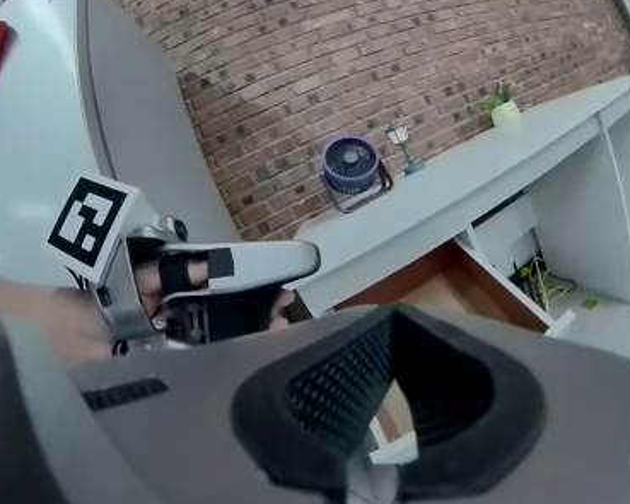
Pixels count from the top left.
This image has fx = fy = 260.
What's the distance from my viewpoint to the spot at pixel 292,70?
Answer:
About 821 mm.
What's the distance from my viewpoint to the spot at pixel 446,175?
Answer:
About 509 mm.
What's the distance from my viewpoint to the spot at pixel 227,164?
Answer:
About 916 mm.
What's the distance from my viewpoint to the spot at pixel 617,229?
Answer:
About 441 mm.
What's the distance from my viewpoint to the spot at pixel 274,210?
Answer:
About 952 mm.
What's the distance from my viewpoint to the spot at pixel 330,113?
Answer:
About 858 mm.
